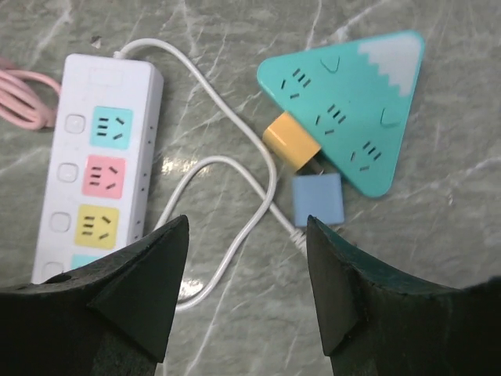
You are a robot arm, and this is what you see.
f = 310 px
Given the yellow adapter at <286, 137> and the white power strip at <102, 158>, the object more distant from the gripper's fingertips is the white power strip.
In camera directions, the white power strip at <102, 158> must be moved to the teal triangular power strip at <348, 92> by 205 millimetres right, 54 millimetres up and 6 millimetres back.
